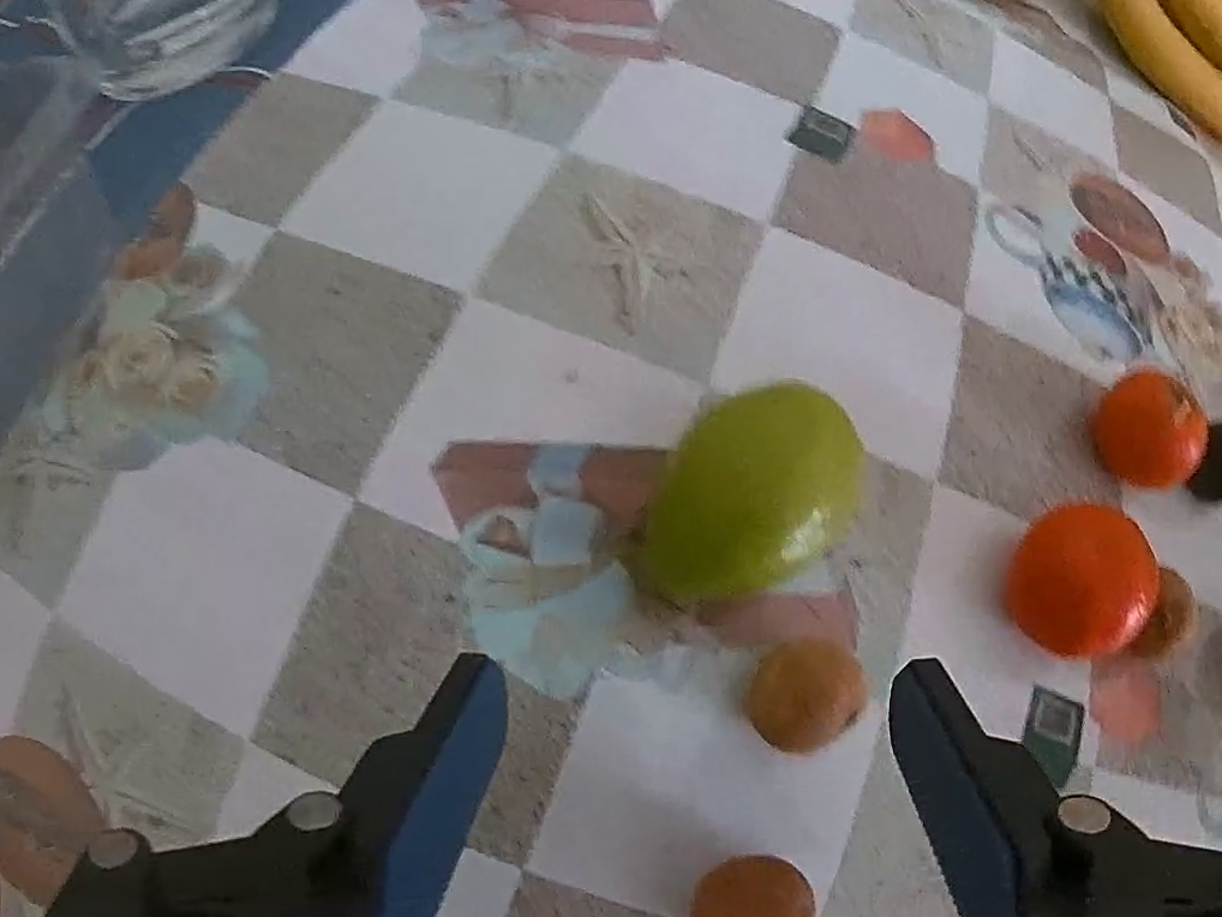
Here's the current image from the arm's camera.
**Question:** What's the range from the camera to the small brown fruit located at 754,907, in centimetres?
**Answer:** Looking through the camera, the small brown fruit located at 754,907 is about 12.5 centimetres away.

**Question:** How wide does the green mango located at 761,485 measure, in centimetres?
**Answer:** For the green mango located at 761,485, the width is 3.9 centimetres.

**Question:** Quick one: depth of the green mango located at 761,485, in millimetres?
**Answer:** From where the picture was taken, the green mango located at 761,485 is about 144 millimetres away.

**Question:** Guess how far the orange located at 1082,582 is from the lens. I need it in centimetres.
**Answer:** The depth of the orange located at 1082,582 is 15.5 centimetres.

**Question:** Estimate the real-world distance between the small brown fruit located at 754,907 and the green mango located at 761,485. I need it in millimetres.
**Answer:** The vector from the small brown fruit located at 754,907 to the green mango located at 761,485 has a length of 84 millimetres.

